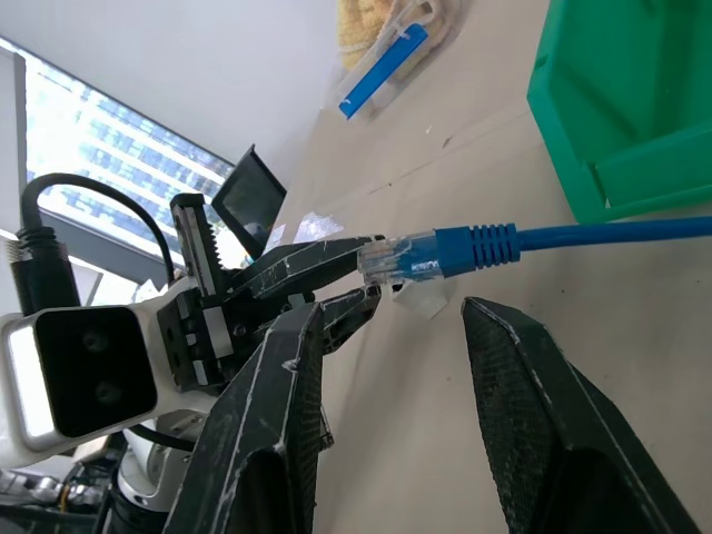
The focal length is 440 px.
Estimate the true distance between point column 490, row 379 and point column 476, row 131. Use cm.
approx. 30.4 cm
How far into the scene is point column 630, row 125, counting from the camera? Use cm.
approx. 19.5 cm
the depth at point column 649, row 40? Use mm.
approx. 210 mm
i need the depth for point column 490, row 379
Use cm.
approx. 8.3 cm
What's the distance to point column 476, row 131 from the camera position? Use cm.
approx. 34.8 cm
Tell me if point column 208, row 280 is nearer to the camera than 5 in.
no
